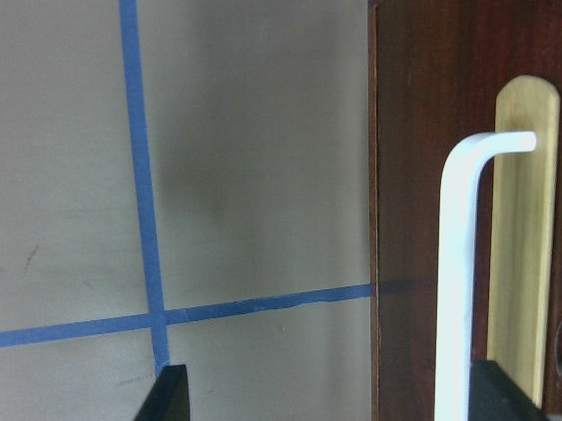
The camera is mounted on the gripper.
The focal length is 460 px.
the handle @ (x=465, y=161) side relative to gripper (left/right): right
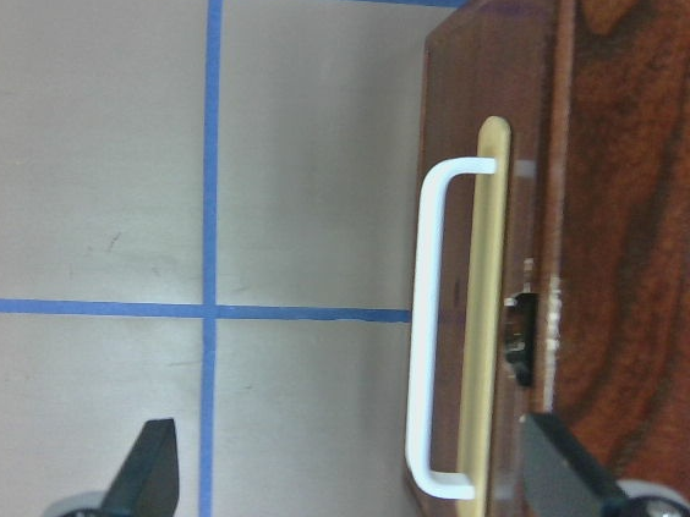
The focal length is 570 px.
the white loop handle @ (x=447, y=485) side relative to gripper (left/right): right
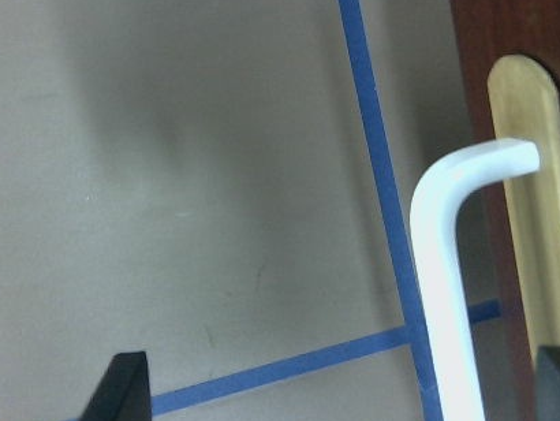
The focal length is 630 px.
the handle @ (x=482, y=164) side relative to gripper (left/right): right
